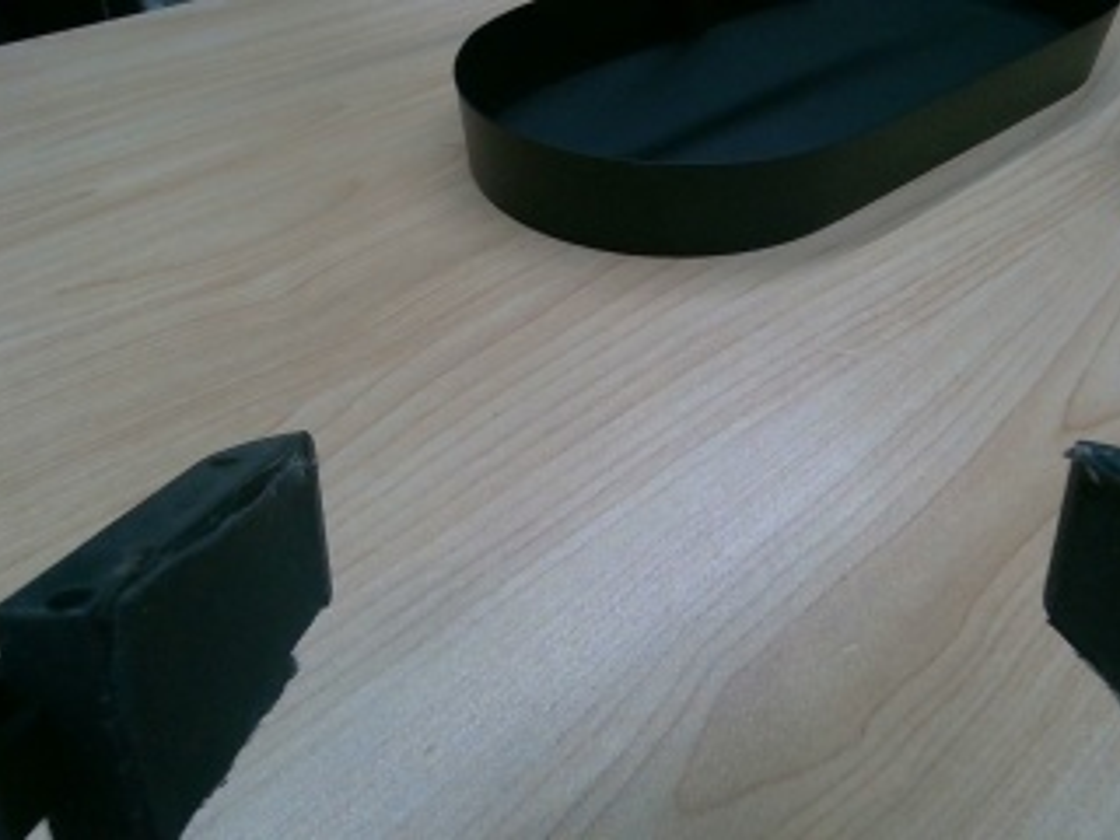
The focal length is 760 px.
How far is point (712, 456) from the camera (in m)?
0.178
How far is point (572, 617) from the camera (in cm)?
15.1
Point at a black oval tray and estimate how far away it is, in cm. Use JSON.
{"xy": [687, 127], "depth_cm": 28.3}
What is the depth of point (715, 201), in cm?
22.0
